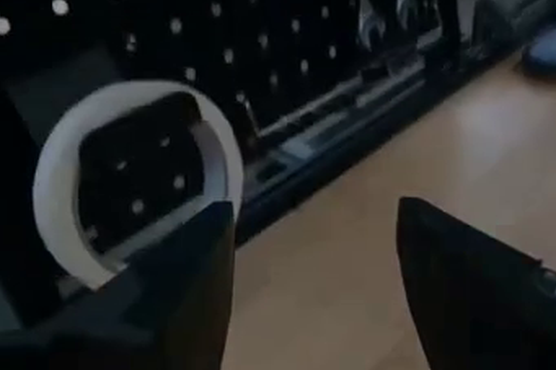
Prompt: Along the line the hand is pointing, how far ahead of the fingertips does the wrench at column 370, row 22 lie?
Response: 34.4 cm

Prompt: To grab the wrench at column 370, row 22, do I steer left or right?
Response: right

